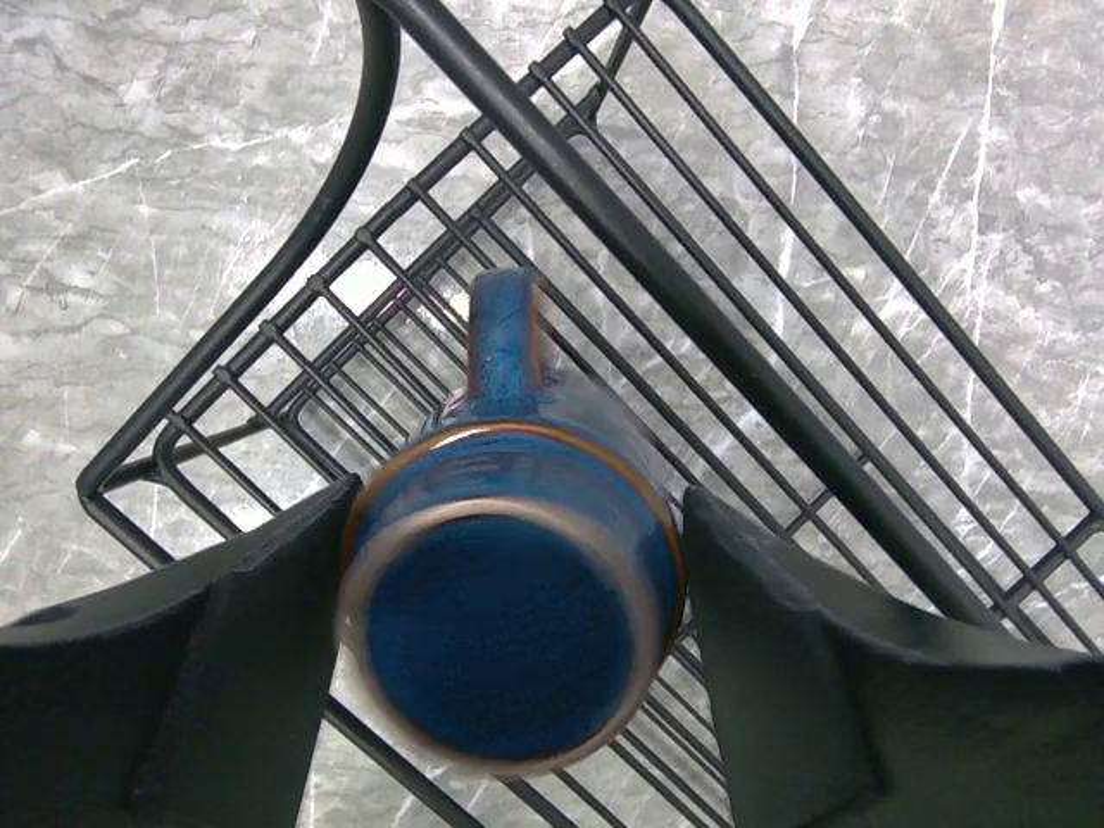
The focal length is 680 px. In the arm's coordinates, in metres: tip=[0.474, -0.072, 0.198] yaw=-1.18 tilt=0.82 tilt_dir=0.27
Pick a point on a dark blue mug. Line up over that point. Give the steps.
Dark blue mug: at (514, 585)
Going straight down, the gripper lands at: (522, 498)
Error right in the picture: about -0.005 m
Error up in the picture: about -0.006 m
Picture right, in the arm's axes = (cos(yaw), sin(yaw)) = (cos(-1.18), sin(-1.18)) = (0.381, -0.925)
Picture up, in the arm's axes = (-sin(yaw), cos(yaw)) = (0.925, 0.381)
Move = error right * picture right + error up * picture up = -0.005 * (0.381, -0.925) + (-0.006) * (0.925, 0.381) = (-0.007, 0.002) m
Goal = tip + move = (0.474, -0.072) + (-0.007, 0.002) = (0.467, -0.070) m
Distance to move = sqrt((-0.007)^2 + 0.002^2) = 0.007 m
Lined up before moving (within 0.02 m)? 0.007 < 0.02, so yes
